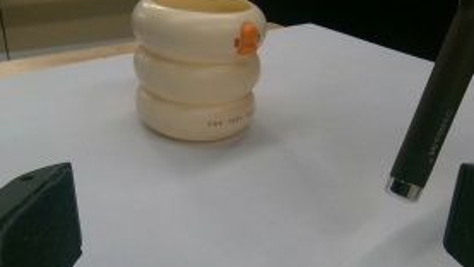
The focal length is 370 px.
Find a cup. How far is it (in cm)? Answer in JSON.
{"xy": [199, 28], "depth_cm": 24.8}
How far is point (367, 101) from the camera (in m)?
0.402
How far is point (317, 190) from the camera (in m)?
0.264
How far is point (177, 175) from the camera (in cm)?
26.5
